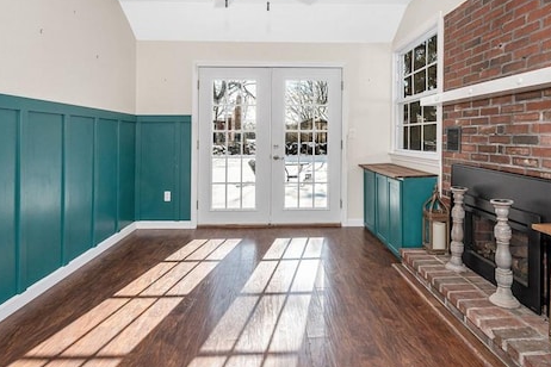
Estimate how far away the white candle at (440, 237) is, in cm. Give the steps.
Endpoints: (439, 221), (439, 250)
Real size ≈ 25.3 cm
Size in pixels = 250 - 221 = 29 px
Focal length ≈ 360 px
Distance from the camera = focal length × real size / size in pixels = 360 × 25.3 / 29 = 314.1 cm
